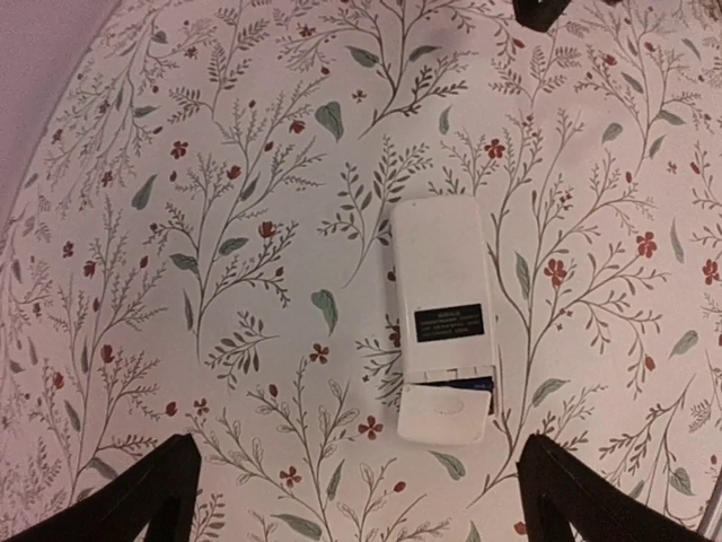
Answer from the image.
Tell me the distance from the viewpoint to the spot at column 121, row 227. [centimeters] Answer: 27.2 cm
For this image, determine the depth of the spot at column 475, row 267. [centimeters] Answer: 20.6 cm
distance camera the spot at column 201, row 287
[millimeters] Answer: 250 mm
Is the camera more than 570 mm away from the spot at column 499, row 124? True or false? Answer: false
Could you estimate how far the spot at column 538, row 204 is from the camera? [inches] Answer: 8.8 in
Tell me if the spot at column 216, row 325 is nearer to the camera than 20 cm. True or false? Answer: false
